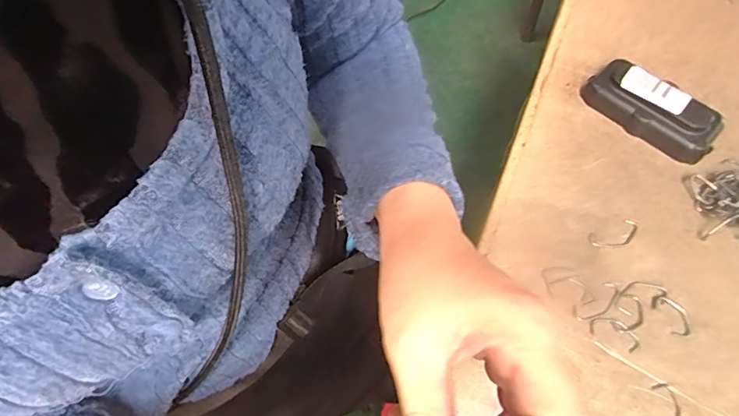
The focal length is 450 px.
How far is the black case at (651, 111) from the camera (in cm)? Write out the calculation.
Edge pixels: (589, 78), (712, 149)
Actual size ≈ 12.1 cm
Apparent size = √((712 - 589)² + (149 - 78)²) = 142 px
Depth = focal length · actual size / apparent size = 450 · 12.1 / 142 = 38.3 cm
